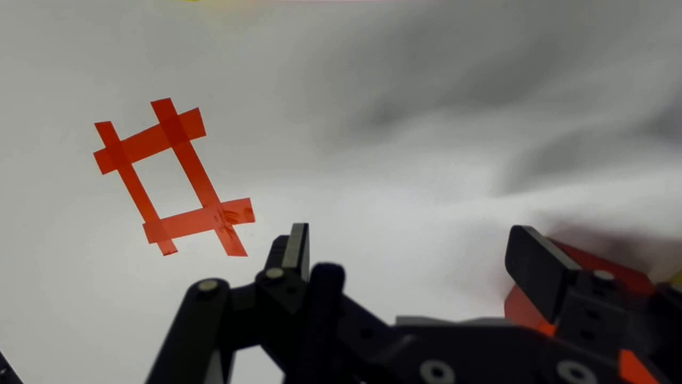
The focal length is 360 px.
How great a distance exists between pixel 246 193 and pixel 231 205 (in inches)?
0.73

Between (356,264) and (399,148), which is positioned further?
(356,264)

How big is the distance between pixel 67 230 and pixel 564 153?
407 millimetres

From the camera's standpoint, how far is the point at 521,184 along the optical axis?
18.6 centimetres

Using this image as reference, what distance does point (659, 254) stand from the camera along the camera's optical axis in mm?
176

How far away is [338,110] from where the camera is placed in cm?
20.5

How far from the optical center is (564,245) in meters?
0.189

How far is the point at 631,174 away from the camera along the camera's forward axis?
0.550 feet

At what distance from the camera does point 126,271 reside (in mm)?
338

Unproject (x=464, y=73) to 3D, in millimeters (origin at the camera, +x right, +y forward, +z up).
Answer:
(62, 176, 57)

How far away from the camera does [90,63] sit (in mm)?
256

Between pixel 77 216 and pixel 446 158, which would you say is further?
pixel 77 216

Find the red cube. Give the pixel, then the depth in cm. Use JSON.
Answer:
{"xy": [522, 308], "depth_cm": 18.7}

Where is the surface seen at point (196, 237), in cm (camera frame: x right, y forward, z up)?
(-10.9, 28.6, -3.6)

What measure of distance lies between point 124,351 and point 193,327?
0.393 meters

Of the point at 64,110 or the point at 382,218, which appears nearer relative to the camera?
the point at 382,218

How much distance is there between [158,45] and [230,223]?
127 millimetres

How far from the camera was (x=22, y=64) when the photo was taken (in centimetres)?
28.1

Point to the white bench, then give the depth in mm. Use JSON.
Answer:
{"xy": [384, 182], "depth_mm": 212}
